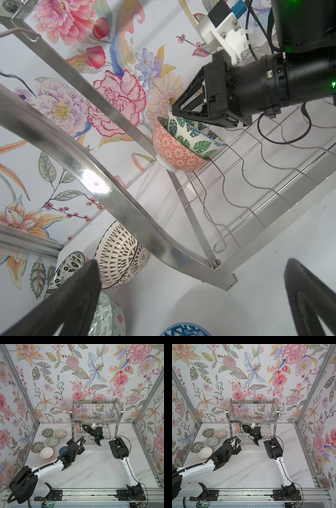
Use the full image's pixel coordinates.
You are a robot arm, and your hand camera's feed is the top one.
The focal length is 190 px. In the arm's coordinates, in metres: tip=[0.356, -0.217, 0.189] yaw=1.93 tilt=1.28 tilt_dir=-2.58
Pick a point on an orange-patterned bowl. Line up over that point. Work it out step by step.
Orange-patterned bowl: pixel (173, 154)
Where the gripper would land: (282, 314)
Gap right in the picture ≈ -0.079 m
Gap up in the picture ≈ 0.185 m
Picture right, in the arm's axes = (cos(yaw), sin(yaw)) = (cos(1.93), sin(1.93)) = (-0.352, 0.936)
Picture up, in the arm's axes = (-sin(yaw), cos(yaw)) = (-0.936, -0.352)
Move = gap right × picture right + gap up × picture up = -0.079 × (-0.352, 0.936) + 0.185 × (-0.936, -0.352) = (-0.145, -0.139) m
Target = tip + move = (0.356, -0.217) + (-0.145, -0.139) = (0.211, -0.356) m
Distance to move = √((-0.145)² + (-0.139)²) = 0.201 m
Already lined up (within 0.02 m)? 0.201 ≥ 0.02, so no
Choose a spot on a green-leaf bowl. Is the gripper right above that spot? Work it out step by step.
Green-leaf bowl: pixel (190, 137)
Where the gripper would land: (282, 314)
Gap right in the picture ≈ -0.046 m
Gap up in the picture ≈ 0.198 m
Picture right, in the arm's axes = (cos(yaw), sin(yaw)) = (cos(1.93), sin(1.93)) = (-0.352, 0.936)
Picture up, in the arm's axes = (-sin(yaw), cos(yaw)) = (-0.936, -0.352)
Move = gap right × picture right + gap up × picture up = -0.046 × (-0.352, 0.936) + 0.198 × (-0.936, -0.352) = (-0.169, -0.113) m
Target = tip + move = (0.356, -0.217) + (-0.169, -0.113) = (0.187, -0.330) m
Distance to move = √((-0.169)² + (-0.113)²) = 0.203 m
Lined up (within 0.02 m)? 0.203 ≥ 0.02, so no
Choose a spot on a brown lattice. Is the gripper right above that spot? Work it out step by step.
Brown lattice: pixel (118, 255)
Where the gripper would land: (282, 314)
Gap right in the picture ≈ -0.276 m
Gap up in the picture ≈ 0.105 m
Picture right, in the arm's axes = (cos(yaw), sin(yaw)) = (cos(1.93), sin(1.93)) = (-0.352, 0.936)
Picture up, in the arm's axes = (-sin(yaw), cos(yaw)) = (-0.936, -0.352)
Move = gap right × picture right + gap up × picture up = -0.276 × (-0.352, 0.936) + 0.105 × (-0.936, -0.352) = (-0.001, -0.295) m
Target = tip + move = (0.356, -0.217) + (-0.001, -0.295) = (0.355, -0.512) m
Distance to move = √((-0.001)² + (-0.295)²) = 0.295 m
Lined up (within 0.02 m)? 0.295 ≥ 0.02, so no
